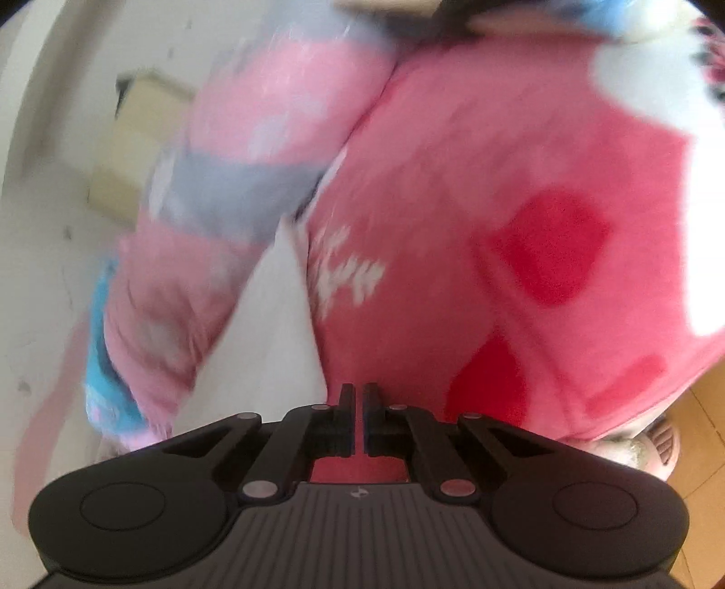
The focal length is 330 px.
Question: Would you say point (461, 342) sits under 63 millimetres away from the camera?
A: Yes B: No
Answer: B: No

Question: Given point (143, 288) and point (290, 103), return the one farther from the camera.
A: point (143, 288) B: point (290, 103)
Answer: A: point (143, 288)

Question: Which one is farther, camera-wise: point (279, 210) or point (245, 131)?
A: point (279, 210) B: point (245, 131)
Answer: A: point (279, 210)

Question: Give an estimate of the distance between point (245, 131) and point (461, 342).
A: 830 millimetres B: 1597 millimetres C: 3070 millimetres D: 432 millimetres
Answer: D: 432 millimetres

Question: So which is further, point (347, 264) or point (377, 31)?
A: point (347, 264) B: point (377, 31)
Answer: B: point (377, 31)

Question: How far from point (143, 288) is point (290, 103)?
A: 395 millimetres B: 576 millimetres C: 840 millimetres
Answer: A: 395 millimetres

